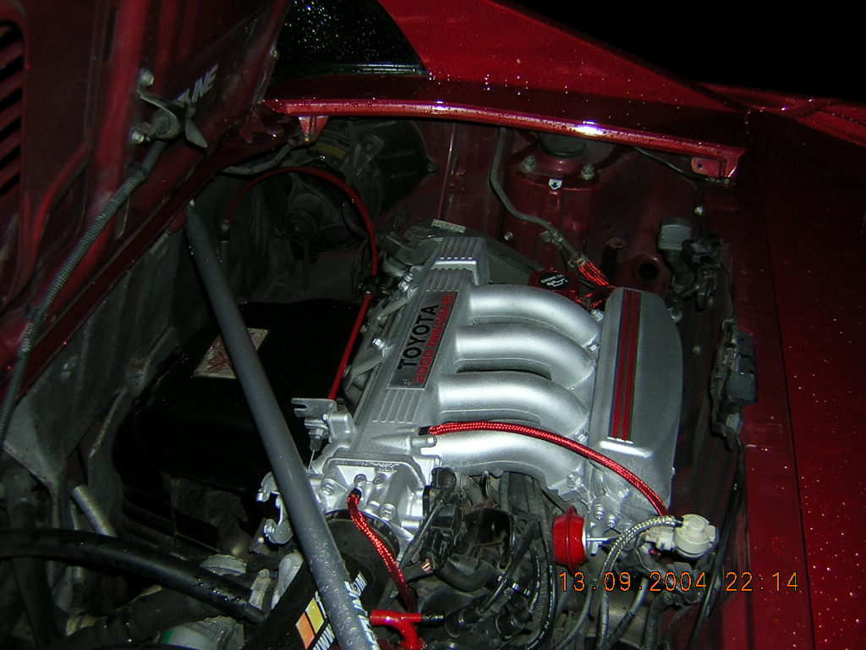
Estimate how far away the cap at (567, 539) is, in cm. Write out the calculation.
Edges: (569, 508), (573, 569)
Real size ≈ 6.5 cm
Apparent size = √((573 − 569)² + (569 − 508)²) = 61 px
Focal length ≈ 900 px
Distance = focal length × real size / apparent size = 900 × 6.5 / 61 = 95.9 cm
